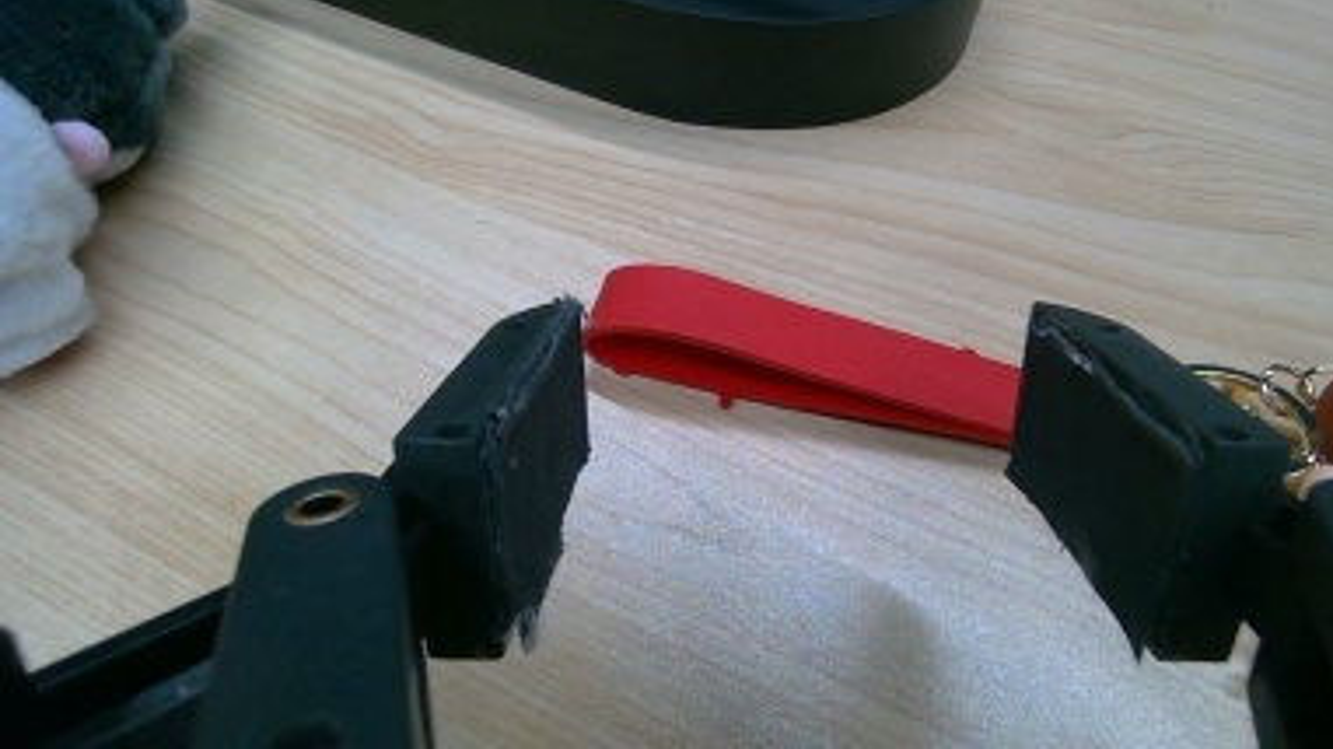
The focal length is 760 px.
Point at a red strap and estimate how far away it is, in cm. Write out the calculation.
Pixel: (694, 330)
Opposite edges: (792, 406), (820, 308)
Apparent span = √((820 - 792)² + (406 - 308)²) = 102 px
True span ≈ 1.9 cm
Distance = focal length × true span / apparent span = 760 × 1.9 / 102 = 14.2 cm
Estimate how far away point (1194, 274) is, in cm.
17.6
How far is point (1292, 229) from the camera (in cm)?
18.9
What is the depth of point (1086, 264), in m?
0.175
